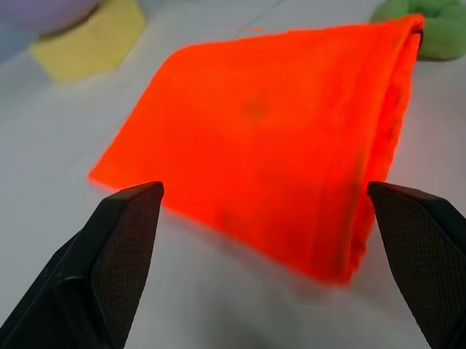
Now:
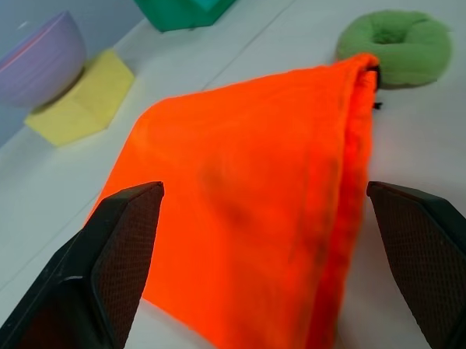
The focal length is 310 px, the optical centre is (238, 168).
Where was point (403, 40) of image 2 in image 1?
[437, 16]
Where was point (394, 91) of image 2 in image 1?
[423, 63]
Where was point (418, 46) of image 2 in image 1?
[451, 23]
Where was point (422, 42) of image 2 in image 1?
[456, 20]
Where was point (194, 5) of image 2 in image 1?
out of view
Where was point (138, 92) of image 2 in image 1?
[152, 38]
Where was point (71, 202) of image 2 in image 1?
[79, 135]
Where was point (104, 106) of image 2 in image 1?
[116, 46]
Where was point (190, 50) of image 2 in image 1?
[210, 4]
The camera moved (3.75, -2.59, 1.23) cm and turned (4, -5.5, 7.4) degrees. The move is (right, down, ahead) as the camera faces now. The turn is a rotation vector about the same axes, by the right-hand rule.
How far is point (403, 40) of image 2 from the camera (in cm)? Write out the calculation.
In image 1: (437, 16)
Lens distortion: small
Corrected for the turn = (437, 16) rotated by (-4, 5.5, -7.4) degrees = (452, 6)
Shift in x = 452 - 403 = 49 px
Pixels from centre = 452 - 238 = 214 px
Depth = (focal length × move right - pixels from centre × move ahead) / shift = (310 × 3.75 - 214 × 1.23) / 49 = (1162.5 - 263.22) / 49 = 899.28 / 49 = 18.4 cm
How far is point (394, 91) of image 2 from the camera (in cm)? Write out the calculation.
In image 1: (423, 63)
Lens distortion: small
Corrected for the turn = (423, 63) rotated by (-4, 5.5, -7.4) degrees = (446, 55)
Shift in x = 446 - 394 = 52 px
Pixels from centre = 446 - 238 = 208 px
Depth = (focal length × move right - pixels from centre × move ahead) / shift = (310 × 3.75 - 208 × 1.23) / 52 = (1162.5 - 255.84) / 52 = 906.66 / 52 = 17.4 cm
